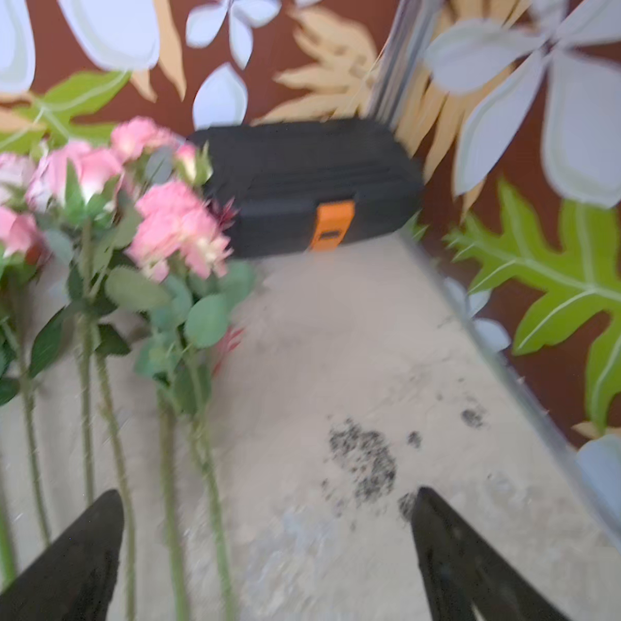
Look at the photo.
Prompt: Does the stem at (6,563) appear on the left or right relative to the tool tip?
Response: left

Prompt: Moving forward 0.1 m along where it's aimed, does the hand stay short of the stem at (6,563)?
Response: no

